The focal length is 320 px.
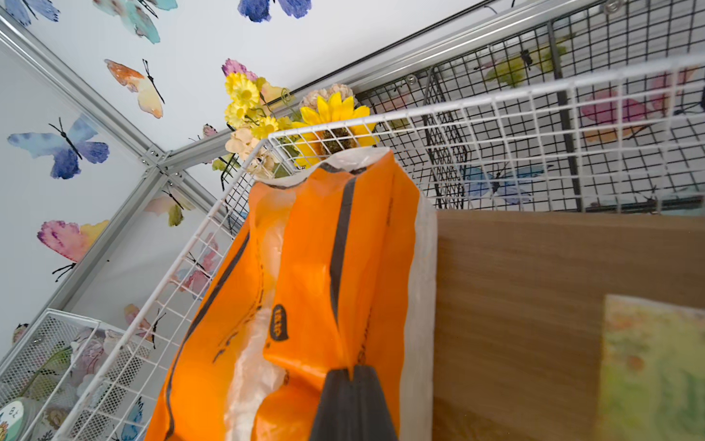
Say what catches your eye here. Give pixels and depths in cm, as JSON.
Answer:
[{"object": "pale yellow-green pack", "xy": [698, 394], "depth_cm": 10.9}]

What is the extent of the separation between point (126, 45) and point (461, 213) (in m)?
0.562

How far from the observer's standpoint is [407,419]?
0.114 metres

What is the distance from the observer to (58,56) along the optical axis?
0.525 m

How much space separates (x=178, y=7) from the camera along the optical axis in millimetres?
412

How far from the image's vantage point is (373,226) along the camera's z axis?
0.115 meters

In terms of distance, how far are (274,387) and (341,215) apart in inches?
2.04

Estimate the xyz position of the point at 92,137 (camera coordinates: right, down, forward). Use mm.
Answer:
(-491, -146, 588)

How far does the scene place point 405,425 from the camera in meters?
0.113

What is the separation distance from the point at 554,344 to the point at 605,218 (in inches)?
2.42

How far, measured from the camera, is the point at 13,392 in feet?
1.429

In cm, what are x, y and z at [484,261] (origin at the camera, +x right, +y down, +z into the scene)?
(6.7, 1.9, 16.8)

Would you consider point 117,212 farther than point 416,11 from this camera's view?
Yes

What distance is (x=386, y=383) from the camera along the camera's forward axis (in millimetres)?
106

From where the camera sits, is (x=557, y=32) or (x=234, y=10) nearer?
(x=557, y=32)

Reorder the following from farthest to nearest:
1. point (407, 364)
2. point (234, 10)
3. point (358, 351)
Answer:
point (234, 10)
point (407, 364)
point (358, 351)

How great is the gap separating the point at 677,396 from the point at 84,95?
30.94 inches

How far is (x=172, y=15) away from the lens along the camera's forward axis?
42.2 cm
